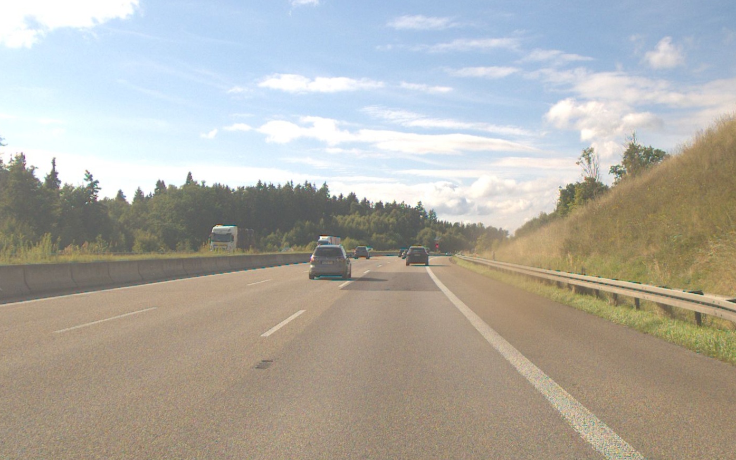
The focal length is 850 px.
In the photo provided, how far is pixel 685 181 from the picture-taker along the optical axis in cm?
3691

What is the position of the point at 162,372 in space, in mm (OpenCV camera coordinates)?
(-2490, 1650, 10461)

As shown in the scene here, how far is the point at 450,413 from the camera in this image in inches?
310

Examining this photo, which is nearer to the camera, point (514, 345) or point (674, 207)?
point (514, 345)

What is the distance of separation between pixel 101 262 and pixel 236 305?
467 inches

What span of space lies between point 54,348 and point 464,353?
19.7 ft

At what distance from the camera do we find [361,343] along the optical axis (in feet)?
44.8

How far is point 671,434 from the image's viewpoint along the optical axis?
23.1ft

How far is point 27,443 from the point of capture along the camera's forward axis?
6811 millimetres

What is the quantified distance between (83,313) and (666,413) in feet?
47.8

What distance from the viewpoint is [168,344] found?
529 inches

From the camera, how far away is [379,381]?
9.79 m

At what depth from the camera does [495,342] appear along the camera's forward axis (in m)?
13.9

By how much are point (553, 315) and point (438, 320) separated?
3.11 m

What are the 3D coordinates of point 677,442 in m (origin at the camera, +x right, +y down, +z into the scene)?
(2.48, 1.62, 6.69)

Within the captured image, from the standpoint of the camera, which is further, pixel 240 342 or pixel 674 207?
pixel 674 207

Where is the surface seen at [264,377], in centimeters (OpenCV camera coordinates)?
(-122, 166, 1015)

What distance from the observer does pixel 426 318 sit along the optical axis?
1862cm

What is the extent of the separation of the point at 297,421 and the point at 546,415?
2283mm

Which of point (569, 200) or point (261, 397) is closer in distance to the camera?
point (261, 397)

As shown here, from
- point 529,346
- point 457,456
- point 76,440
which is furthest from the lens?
point 529,346

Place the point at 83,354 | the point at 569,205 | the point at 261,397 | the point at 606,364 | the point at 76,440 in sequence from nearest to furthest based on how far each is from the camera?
the point at 76,440
the point at 261,397
the point at 606,364
the point at 83,354
the point at 569,205

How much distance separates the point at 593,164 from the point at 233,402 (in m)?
56.3
